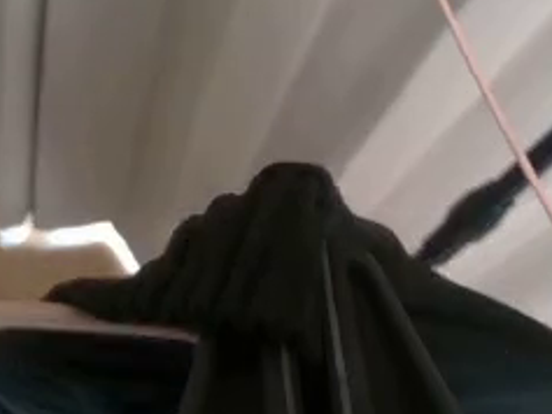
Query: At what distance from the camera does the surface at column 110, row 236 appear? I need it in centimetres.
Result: 136.9 cm
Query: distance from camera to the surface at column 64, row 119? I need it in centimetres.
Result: 105.4 cm
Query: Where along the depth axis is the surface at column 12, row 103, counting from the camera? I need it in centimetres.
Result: 100.8 cm
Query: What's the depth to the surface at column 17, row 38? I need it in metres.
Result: 0.907 m
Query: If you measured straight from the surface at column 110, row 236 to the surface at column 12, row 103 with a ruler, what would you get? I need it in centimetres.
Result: 41.2 cm
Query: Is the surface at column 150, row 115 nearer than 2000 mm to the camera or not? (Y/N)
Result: Y
